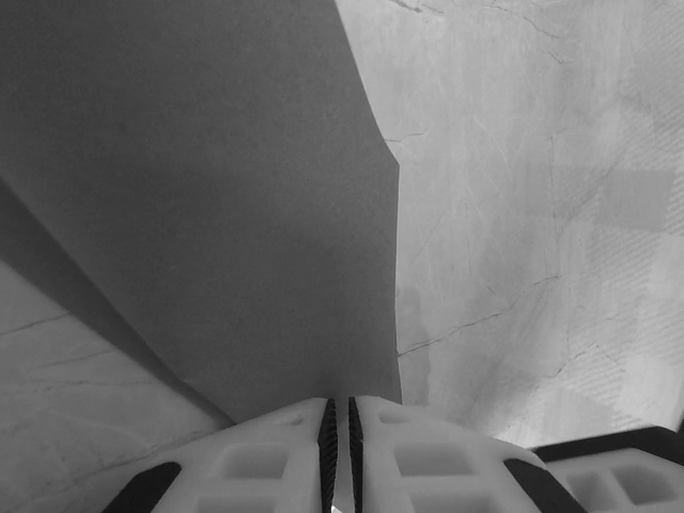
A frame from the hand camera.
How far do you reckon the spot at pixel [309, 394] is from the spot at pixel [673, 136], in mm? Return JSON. {"estimate_mm": 279}
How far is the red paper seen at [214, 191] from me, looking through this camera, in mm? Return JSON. {"estimate_mm": 64}
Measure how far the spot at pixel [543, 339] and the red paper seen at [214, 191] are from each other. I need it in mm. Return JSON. {"estimate_mm": 157}
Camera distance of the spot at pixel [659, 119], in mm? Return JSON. {"estimate_mm": 219}
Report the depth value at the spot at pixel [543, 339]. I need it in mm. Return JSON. {"estimate_mm": 173}
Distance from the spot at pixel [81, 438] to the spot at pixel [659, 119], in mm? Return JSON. {"estimate_mm": 279}
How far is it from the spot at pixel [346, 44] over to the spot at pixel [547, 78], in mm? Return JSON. {"estimate_mm": 86}
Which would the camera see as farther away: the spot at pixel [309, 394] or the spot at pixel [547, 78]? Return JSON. {"estimate": "spot at pixel [547, 78]"}
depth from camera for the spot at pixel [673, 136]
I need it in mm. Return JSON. {"estimate_mm": 246}
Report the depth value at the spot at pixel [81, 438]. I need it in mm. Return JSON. {"estimate_mm": 61}
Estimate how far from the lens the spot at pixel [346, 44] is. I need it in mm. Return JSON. {"estimate_mm": 76}
